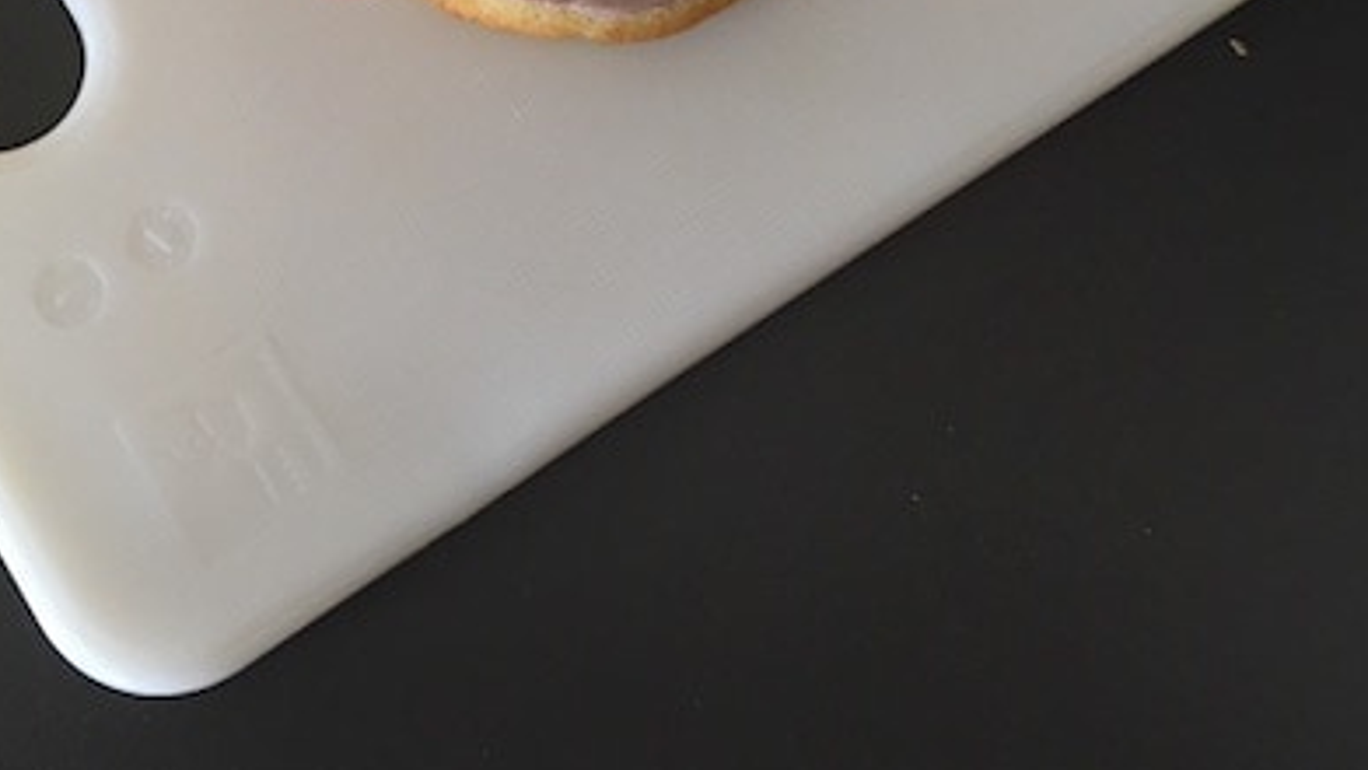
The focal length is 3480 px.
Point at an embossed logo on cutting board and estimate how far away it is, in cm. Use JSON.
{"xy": [232, 449], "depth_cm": 38.6}
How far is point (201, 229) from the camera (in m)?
0.39
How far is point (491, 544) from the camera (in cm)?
38.7
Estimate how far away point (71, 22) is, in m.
0.41
